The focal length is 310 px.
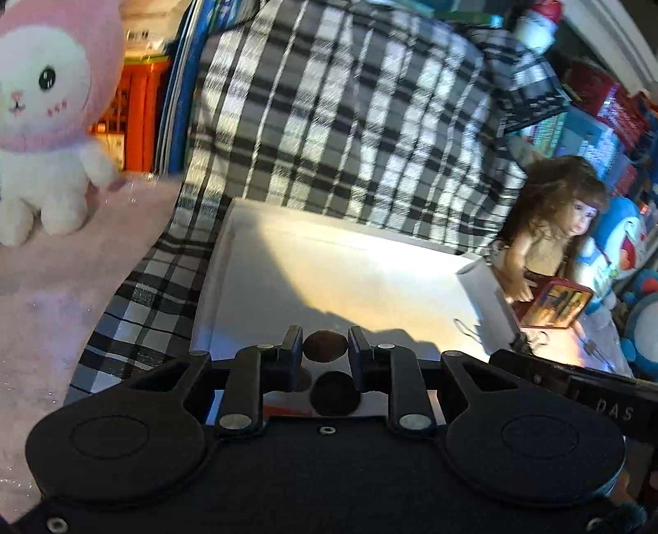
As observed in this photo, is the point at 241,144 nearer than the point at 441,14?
Yes

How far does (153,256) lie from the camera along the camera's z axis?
0.226m

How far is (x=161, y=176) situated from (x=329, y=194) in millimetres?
199

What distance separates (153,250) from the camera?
0.763 feet

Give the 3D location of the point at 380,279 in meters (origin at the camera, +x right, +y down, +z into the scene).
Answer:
(0.052, 0.020, 0.299)

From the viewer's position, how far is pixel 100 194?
0.859 ft

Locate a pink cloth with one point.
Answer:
(62, 296)

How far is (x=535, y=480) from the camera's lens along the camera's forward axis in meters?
0.034

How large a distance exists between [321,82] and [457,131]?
0.170 m

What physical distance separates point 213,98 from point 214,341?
8.15 inches

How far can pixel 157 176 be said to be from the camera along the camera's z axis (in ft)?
1.020

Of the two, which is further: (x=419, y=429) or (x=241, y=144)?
(x=241, y=144)

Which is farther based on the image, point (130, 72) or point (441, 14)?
point (441, 14)

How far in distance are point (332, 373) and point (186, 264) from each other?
14.4 cm

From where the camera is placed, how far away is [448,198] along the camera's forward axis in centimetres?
34.8

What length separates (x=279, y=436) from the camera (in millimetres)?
56

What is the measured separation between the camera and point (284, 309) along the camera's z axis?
237 mm

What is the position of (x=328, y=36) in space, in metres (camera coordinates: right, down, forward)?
(0.001, -0.210, 0.235)
